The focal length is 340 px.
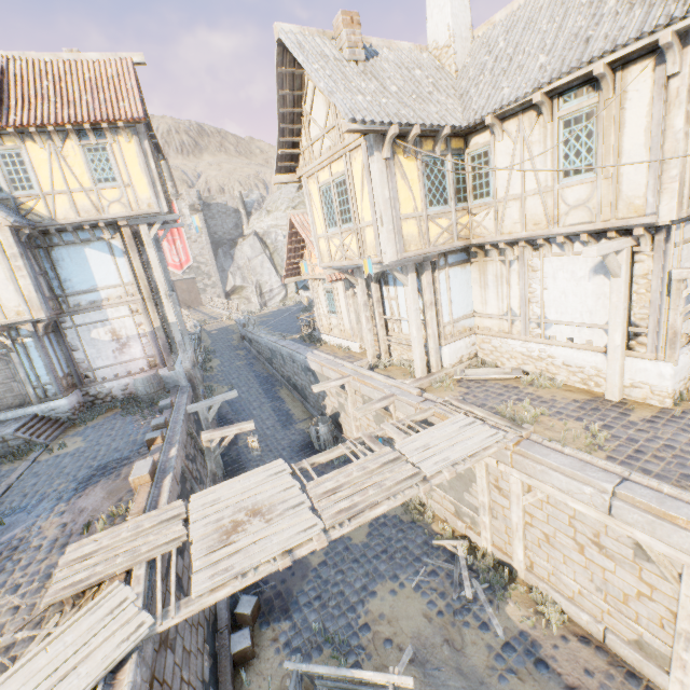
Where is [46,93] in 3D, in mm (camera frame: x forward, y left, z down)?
(11891, 10274, -8676)

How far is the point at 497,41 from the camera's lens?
929cm

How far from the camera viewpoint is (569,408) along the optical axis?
8250mm

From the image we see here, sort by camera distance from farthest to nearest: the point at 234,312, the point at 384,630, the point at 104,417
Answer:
1. the point at 234,312
2. the point at 104,417
3. the point at 384,630

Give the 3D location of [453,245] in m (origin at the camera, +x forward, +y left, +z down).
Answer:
(9.83, -3.09, -2.84)

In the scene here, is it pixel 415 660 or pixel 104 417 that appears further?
pixel 104 417

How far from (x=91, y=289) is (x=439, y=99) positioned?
1359 centimetres

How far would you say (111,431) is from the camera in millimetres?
11570

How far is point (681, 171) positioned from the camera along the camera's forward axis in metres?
6.27

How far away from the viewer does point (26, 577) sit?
6.08 metres

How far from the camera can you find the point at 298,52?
8.20 meters

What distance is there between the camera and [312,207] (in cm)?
1145

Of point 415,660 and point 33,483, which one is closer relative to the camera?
point 415,660

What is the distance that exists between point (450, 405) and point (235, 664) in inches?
287

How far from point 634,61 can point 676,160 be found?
193cm

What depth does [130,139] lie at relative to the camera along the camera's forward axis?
40.2 feet

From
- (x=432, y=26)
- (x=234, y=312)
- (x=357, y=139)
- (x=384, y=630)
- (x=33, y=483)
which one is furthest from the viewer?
(x=234, y=312)

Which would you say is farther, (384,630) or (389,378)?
(389,378)

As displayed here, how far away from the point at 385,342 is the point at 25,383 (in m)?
13.0

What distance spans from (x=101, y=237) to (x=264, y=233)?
1560 inches

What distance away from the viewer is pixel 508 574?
8.02m

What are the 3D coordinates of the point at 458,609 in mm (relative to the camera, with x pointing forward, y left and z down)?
(7465, -2461, 5727)

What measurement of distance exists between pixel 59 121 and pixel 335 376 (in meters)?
12.5
